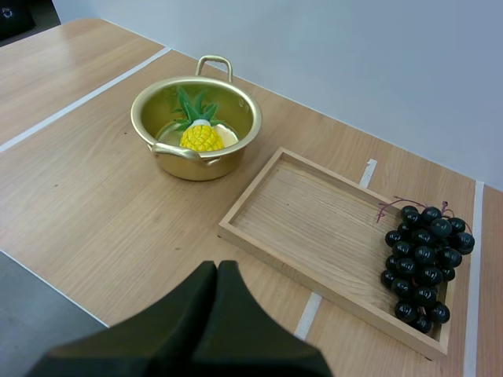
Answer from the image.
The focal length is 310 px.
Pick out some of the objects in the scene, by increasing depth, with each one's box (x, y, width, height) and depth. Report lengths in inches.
1. black grape bunch: [377, 197, 98, 137]; 12.9 in
2. wooden tray: [218, 148, 232, 212]; 15.1 in
3. yellow toy pineapple: [178, 88, 46, 64]; 15.3 in
4. gold metal pot: [131, 56, 131, 125]; 16.4 in

